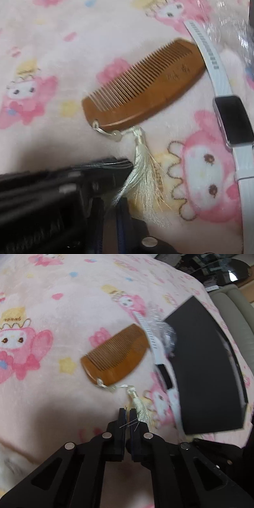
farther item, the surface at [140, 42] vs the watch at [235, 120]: The surface at [140, 42]
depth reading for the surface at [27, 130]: 159 mm
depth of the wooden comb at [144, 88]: 139 mm
